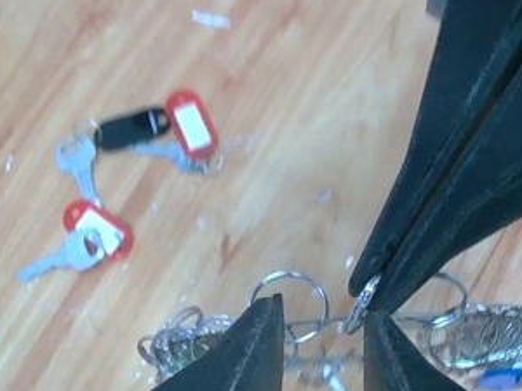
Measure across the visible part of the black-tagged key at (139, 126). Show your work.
Real size ≈ 4.6 cm
Edge pixels: (94, 140), (167, 118)
Apparent size = √((167 - 94)² + (140 - 118)²) = 76 px
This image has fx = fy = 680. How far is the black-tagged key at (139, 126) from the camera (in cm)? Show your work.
Depth = focal length × real size / apparent size = 680 × 4.6 / 76 = 41.2 cm
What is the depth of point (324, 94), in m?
0.42
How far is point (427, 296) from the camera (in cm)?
38.4
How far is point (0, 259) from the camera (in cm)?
39.8
